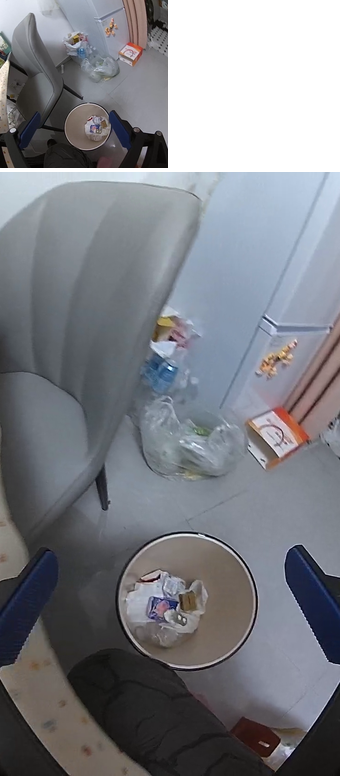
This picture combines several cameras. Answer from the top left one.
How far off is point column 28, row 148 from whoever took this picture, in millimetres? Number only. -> 819
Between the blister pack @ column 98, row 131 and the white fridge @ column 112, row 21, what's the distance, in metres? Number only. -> 0.898
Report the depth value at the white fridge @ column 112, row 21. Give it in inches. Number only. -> 25.7
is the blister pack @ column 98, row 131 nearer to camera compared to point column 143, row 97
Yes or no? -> yes
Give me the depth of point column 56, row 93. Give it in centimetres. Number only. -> 55.9
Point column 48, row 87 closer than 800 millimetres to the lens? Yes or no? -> yes
